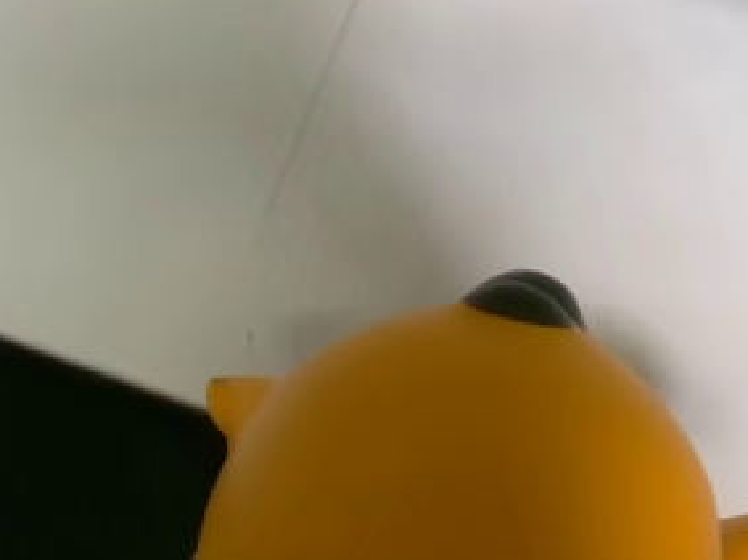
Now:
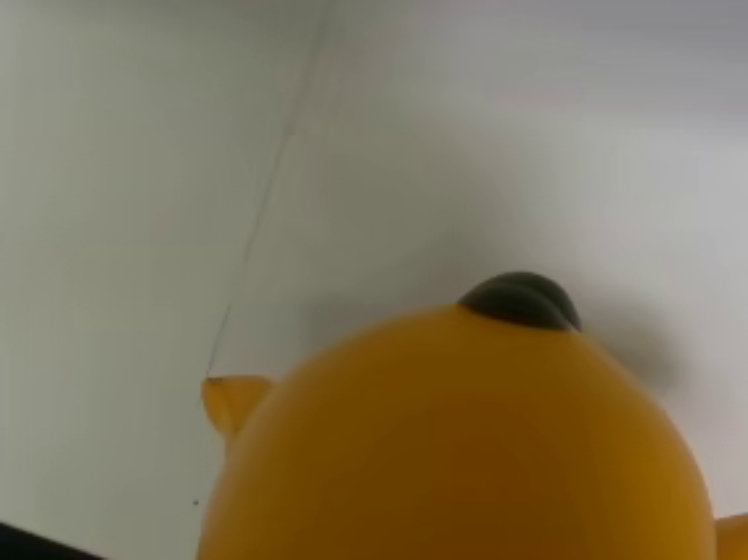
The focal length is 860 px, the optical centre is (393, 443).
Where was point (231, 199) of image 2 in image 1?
[302, 45]
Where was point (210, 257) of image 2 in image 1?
[277, 99]
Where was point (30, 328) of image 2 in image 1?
[84, 158]
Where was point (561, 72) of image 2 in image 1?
out of view
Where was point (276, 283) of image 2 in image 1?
[344, 128]
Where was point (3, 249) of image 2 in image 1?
[60, 79]
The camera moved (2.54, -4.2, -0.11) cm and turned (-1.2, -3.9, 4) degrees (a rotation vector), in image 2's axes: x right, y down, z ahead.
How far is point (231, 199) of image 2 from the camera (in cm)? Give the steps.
In image 1: (302, 45)
Lens distortion: small
With the camera's turn undone = (302, 45) rotated by (1.2, 3.9, -4) degrees = (332, 31)
Shift in y = 31 - 199 = -168 px
Pixels from centre = 31 - 443 = -412 px
Depth = (focal length × move down - pixels from centre × move ahead) / shift = (860 × (-4.2) - (-412) × (-0.11)) / (-168) = (-3612 - 45.32) / (-168) = -3657.32 / (-168) = 21.8 cm
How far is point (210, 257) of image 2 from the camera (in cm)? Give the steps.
In image 1: (277, 99)
Lens distortion: small
With the camera's turn undone = (277, 99) rotated by (1.2, 3.9, -4) degrees = (311, 88)
Shift in y = 88 - 257 = -169 px
Pixels from centre = 88 - 443 = -355 px
Depth = (focal length × move down - pixels from centre × move ahead) / shift = (860 × (-4.2) - (-355) × (-0.11)) / (-169) = (-3612 - 39.05) / (-169) = -3651.05 / (-169) = 21.6 cm
